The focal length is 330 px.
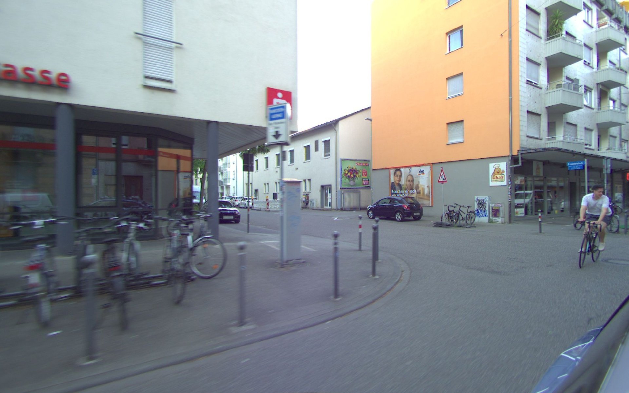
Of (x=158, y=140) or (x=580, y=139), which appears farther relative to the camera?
(x=580, y=139)

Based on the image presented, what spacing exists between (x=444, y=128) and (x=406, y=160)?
3.52 m

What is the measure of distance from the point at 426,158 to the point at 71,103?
19481 mm

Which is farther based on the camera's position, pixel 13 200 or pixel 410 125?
pixel 410 125

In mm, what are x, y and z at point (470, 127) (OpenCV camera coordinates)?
(9383, -3648, 19037)

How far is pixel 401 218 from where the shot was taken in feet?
62.6

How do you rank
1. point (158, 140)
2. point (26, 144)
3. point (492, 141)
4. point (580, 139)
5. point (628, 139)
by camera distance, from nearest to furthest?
point (26, 144) → point (158, 140) → point (492, 141) → point (580, 139) → point (628, 139)

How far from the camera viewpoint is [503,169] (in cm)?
1754

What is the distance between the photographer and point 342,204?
1242 inches

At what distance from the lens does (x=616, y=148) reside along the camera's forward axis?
2214cm

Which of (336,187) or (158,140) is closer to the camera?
(158,140)

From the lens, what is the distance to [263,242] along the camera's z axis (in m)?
9.31

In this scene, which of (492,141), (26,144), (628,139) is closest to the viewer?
(26,144)

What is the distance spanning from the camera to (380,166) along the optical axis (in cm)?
2525

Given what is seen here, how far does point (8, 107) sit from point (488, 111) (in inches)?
792

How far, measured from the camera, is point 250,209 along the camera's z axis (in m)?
12.1

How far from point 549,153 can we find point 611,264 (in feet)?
42.9

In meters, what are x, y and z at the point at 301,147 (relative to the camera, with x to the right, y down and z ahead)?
(-0.99, -5.14, 38.25)

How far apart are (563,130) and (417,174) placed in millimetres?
8818

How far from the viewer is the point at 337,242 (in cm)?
1038

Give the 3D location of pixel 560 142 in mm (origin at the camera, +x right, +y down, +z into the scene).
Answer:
(13822, -2658, 17992)

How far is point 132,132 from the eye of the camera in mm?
9229

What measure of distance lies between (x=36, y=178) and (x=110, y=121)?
2226 mm
